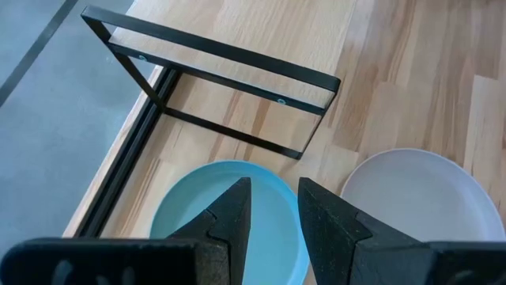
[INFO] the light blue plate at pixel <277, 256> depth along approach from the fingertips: 5.6 inches
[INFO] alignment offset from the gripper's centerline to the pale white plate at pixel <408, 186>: 7.3 inches to the right / 4.2 inches down
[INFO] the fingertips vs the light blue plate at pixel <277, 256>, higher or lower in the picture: Higher
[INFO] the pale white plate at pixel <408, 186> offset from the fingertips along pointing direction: 7.6 inches
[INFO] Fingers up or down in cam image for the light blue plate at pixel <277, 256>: Down
